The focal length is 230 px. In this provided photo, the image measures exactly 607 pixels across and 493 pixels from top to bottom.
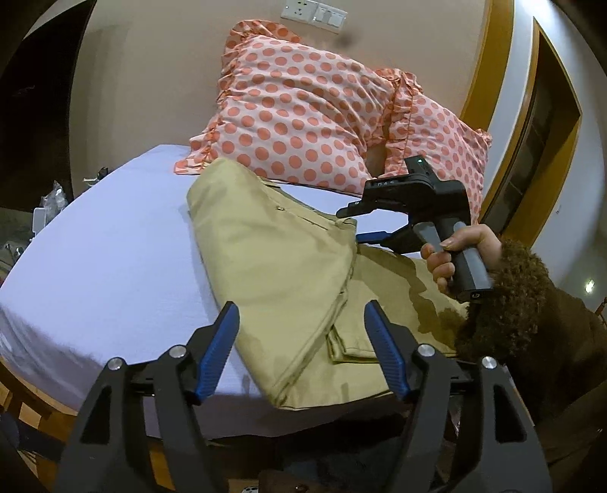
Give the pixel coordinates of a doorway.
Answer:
[531,144]

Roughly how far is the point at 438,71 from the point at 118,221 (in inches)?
36.74

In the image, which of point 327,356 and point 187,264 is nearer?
point 327,356

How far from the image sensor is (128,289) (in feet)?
0.566

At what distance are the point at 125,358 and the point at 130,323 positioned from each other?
0.034m

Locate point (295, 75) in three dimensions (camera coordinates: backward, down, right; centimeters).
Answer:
(-43.9, -40.6, -1.8)

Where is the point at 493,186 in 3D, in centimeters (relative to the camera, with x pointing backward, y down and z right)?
(-79.3, -28.8, 89.0)

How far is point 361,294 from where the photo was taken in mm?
258

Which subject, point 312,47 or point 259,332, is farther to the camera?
point 312,47

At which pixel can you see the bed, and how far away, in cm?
(110,243), 20.4 cm

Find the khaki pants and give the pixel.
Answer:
(281,262)

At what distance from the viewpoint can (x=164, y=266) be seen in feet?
0.691

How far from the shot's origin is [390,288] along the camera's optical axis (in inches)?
11.10

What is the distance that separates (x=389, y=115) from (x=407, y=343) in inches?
27.43

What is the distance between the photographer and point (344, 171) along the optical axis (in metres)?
0.511

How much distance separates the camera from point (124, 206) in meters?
0.263

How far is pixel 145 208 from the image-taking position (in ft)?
0.906

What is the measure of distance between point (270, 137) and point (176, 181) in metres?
0.210

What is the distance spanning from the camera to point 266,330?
169 mm

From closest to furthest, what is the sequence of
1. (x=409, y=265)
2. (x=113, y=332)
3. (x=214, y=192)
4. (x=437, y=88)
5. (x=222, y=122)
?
1. (x=113, y=332)
2. (x=214, y=192)
3. (x=409, y=265)
4. (x=222, y=122)
5. (x=437, y=88)
